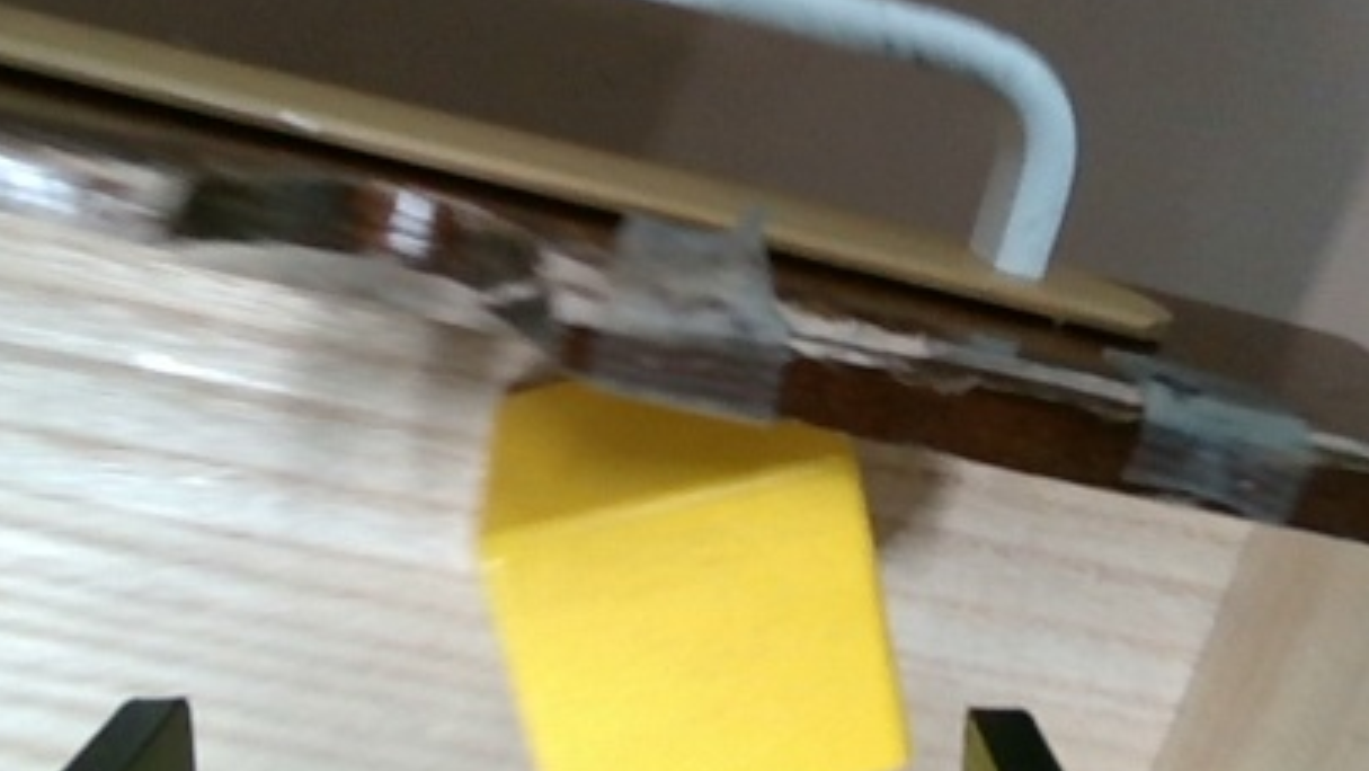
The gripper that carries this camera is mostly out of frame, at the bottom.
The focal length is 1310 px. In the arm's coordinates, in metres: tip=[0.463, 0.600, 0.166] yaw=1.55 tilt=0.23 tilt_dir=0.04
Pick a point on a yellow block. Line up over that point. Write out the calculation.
Yellow block: pixel (687, 617)
Where the gripper would land: (597, 628)
Gap right in the image ≈ 0.013 m
Gap up in the image ≈ 0.001 m
Image right, in the arm's axes = (cos(yaw), sin(yaw)) = (cos(1.55), sin(1.55)) = (0.021, 1.000)
Image up, in the arm's axes = (-sin(yaw), cos(yaw)) = (-1.000, 0.021)
Move = gap right × image right + gap up × image up = 0.013 × (0.021, 1.000) + 0.001 × (-1.000, 0.021) = (-0.001, 0.013) m
Target = tip + move = (0.463, 0.600) + (-0.001, 0.013) = (0.462, 0.613) m
Distance to move = √((-0.001)² + 0.013²) = 0.013 m
Lined up before the move (within 0.02 m)? 0.013 < 0.02, so yes
